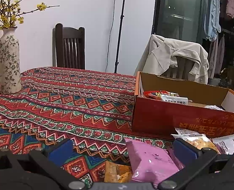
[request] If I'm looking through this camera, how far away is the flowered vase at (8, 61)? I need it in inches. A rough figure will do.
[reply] 14in.
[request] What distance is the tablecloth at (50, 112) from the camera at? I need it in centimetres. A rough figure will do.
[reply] 33cm.
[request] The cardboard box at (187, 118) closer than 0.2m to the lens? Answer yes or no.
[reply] No.
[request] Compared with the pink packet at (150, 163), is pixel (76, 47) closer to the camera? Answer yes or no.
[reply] No.
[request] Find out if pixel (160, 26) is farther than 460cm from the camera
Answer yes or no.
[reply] No.
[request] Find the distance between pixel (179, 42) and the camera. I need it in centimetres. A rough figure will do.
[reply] 114cm.
